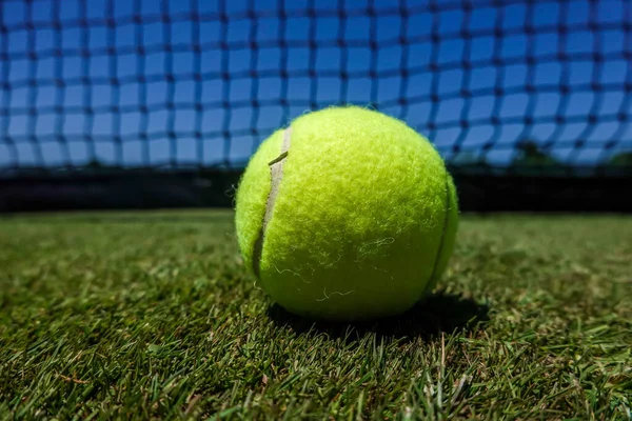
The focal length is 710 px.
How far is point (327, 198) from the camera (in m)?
0.212
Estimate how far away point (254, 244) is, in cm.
22.7
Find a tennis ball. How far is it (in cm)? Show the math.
Pixel: (347, 216)
Edges: (237, 214), (456, 216)
Size in pixels = √((456 - 237)² + (216 - 214)²) = 219 px
True size ≈ 6.7 cm
Distance = focal length × true size / size in pixels = 710 × 6.7 / 219 = 21.7 cm
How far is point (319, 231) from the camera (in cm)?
21.1
